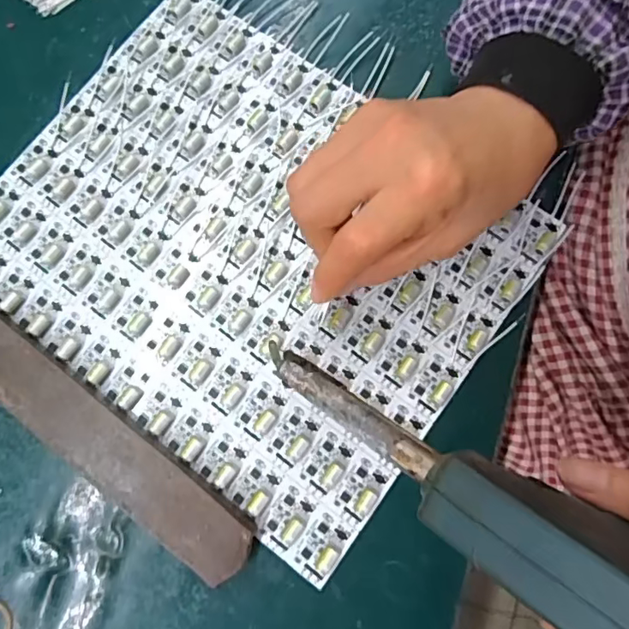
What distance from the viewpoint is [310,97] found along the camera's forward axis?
12.56 inches

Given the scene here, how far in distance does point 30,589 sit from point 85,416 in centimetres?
9.4

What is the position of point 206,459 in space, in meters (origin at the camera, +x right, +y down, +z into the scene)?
(-0.059, 0.078, 0.284)

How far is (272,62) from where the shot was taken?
0.325 m

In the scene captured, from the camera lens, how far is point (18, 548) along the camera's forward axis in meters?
0.273

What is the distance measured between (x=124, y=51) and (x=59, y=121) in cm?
6.3

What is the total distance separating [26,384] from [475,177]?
0.792ft

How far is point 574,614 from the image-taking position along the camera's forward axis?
0.158m

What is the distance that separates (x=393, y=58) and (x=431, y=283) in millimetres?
147

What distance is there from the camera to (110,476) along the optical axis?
0.267 meters

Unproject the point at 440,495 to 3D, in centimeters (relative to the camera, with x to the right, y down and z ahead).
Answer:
(4.2, 6.1, 18.5)

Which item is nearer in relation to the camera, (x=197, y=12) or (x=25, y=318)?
(x=25, y=318)

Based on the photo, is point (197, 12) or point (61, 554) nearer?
point (61, 554)

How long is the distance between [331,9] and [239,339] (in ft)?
0.730

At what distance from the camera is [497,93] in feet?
0.792

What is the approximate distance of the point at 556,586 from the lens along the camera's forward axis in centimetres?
16.2

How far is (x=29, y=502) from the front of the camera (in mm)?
276

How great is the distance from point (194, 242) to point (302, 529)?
0.169 m

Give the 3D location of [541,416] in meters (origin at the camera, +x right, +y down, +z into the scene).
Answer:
(0.160, 0.072, 0.392)

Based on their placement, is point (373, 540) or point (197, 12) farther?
point (197, 12)

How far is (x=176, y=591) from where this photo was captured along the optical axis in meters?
0.274
